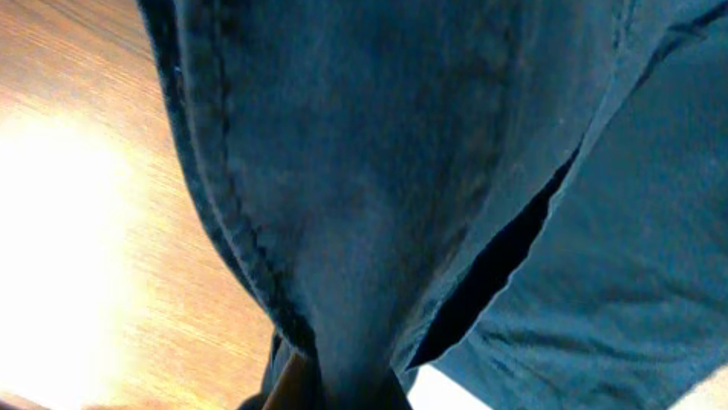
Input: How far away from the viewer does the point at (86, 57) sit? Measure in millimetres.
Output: 312 mm
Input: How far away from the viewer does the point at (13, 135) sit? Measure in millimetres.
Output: 331 mm
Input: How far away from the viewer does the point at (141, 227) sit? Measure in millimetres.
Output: 347 mm
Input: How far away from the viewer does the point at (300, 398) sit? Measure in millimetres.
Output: 69 mm
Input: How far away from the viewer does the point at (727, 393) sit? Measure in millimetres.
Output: 364 mm
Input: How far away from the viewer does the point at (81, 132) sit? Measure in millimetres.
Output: 328 mm
